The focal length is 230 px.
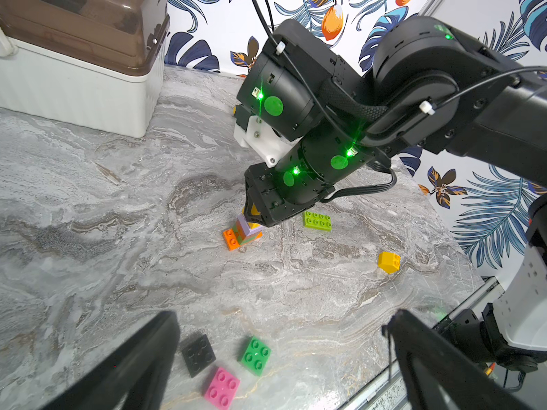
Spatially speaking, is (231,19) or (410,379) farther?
(231,19)

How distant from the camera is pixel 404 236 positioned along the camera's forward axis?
574 mm

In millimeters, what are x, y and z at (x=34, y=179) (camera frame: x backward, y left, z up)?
(-338, 334, 34)

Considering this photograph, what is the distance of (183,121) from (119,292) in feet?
1.050

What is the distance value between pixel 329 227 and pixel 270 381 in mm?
269

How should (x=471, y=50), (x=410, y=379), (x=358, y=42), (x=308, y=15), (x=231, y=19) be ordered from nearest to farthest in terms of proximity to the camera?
(x=410, y=379) → (x=471, y=50) → (x=231, y=19) → (x=308, y=15) → (x=358, y=42)

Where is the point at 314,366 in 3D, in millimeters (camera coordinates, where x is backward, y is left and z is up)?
(-356, -63, -229)

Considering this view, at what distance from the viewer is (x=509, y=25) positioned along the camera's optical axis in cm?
56.0

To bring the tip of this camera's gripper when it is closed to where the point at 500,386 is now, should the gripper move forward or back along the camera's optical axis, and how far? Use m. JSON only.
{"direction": "back", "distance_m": 0.040}

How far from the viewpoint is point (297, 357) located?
35.3 centimetres

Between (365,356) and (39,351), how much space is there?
433 millimetres

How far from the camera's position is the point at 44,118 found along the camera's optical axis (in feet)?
1.256

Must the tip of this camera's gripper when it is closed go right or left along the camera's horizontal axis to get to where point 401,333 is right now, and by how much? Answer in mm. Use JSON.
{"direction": "right", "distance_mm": 46}

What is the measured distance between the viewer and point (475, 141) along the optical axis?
0.175 m

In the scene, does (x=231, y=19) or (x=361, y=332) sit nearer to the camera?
(x=361, y=332)

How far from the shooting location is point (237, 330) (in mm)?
342

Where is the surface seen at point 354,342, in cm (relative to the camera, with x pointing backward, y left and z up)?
(-39.5, -14.0, -22.0)

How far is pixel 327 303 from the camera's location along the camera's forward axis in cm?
41.2

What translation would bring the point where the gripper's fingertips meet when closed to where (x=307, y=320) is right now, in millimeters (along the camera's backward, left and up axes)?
(-286, -51, -132)

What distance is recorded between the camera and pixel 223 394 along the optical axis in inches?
11.40

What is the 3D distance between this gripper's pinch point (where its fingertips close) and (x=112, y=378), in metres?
0.058

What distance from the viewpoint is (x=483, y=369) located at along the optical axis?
43.6cm

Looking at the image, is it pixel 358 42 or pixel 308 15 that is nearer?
pixel 308 15

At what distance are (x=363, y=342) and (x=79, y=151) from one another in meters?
0.556

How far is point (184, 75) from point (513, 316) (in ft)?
2.557

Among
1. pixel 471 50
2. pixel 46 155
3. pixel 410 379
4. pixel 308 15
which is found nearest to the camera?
pixel 410 379

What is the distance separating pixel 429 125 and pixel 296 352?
338mm
